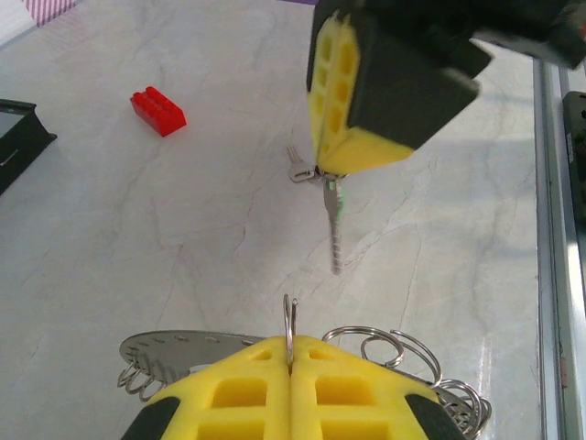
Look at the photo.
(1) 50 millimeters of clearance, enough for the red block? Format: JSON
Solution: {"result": true}
